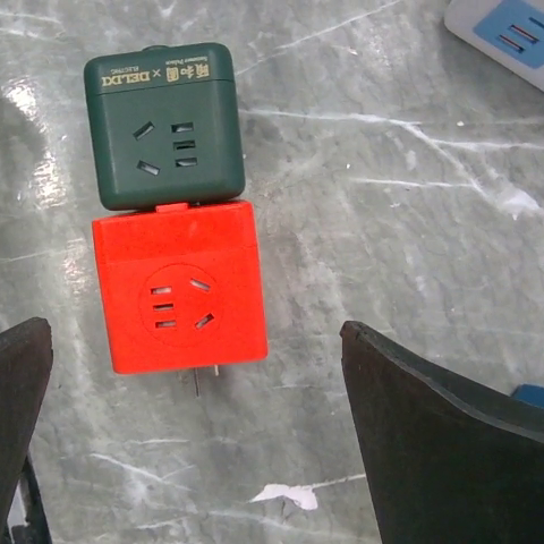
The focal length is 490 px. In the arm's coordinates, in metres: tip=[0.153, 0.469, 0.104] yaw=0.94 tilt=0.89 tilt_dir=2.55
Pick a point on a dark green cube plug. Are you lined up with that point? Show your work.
Dark green cube plug: pixel (162, 93)
Going straight down, the gripper lands at: (201, 322)
Offset right in the image: about -0.014 m
Offset up in the image: about 0.084 m
Image right, in the arm's axes = (cos(yaw), sin(yaw)) = (cos(0.94), sin(0.94)) = (0.590, 0.808)
Image up, in the arm's axes = (-sin(yaw), cos(yaw)) = (-0.808, 0.590)
Move = offset right * image right + offset up * image up = -0.014 * (0.590, 0.808) + 0.084 * (-0.808, 0.590) = (-0.076, 0.038) m
Goal = tip + move = (0.153, 0.469) + (-0.076, 0.038) = (0.077, 0.507) m
Length of the move = sqrt((-0.076)^2 + 0.038^2) = 0.085 m
Lined up (within 0.02 m)? 0.085 >= 0.02, so no
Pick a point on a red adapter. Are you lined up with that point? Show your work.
Red adapter: pixel (178, 266)
Going straight down, the gripper lands at: (201, 322)
Offset right in the image: about -0.009 m
Offset up in the image: about 0.021 m
Image right, in the arm's axes = (cos(yaw), sin(yaw)) = (cos(0.94), sin(0.94)) = (0.590, 0.808)
Image up, in the arm's axes = (-sin(yaw), cos(yaw)) = (-0.808, 0.590)
Move = offset right * image right + offset up * image up = -0.009 * (0.590, 0.808) + 0.021 * (-0.808, 0.590) = (-0.022, 0.005) m
Goal = tip + move = (0.153, 0.469) + (-0.022, 0.005) = (0.131, 0.474) m
Length of the move = sqrt((-0.022)^2 + 0.005^2) = 0.023 m
Lined up (within 0.02 m)? 0.023 >= 0.02, so no
